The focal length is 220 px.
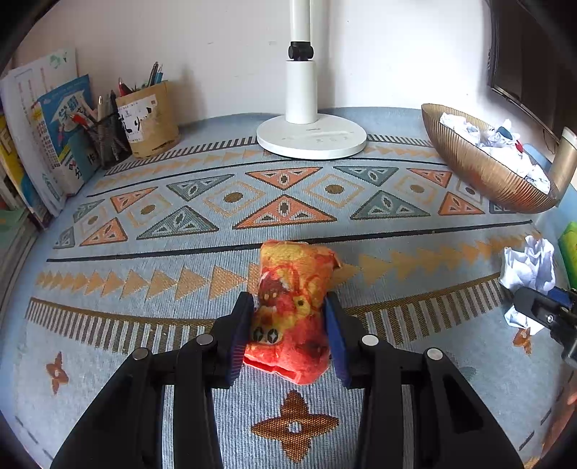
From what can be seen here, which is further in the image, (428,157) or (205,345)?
(428,157)

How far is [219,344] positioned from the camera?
3.03 inches

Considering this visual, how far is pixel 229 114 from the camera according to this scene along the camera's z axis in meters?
0.35

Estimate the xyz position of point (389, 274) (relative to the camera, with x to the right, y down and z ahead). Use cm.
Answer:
(7.4, 2.4, 14.6)

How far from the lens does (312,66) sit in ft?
0.77

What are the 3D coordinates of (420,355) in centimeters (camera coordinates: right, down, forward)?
(5.3, 4.5, 6.7)

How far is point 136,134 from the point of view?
26.4cm

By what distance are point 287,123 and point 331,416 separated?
0.34 meters

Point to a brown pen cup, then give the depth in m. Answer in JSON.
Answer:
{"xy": [150, 121], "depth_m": 0.259}

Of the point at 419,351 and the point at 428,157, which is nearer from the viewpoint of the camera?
the point at 419,351

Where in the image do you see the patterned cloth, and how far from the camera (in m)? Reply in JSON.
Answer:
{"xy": [187, 312], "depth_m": 0.132}

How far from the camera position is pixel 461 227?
6.82 inches

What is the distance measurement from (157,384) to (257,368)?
0.05 metres

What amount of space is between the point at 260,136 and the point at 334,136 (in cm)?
9.8

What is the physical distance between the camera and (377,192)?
20.9cm

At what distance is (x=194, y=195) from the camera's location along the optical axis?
8.56 inches

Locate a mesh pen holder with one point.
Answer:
(108, 139)

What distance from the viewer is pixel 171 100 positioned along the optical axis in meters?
0.31

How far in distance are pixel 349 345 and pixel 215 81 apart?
1.363 ft

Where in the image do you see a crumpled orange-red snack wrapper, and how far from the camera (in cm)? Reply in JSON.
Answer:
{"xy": [292, 310], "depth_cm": 10.1}
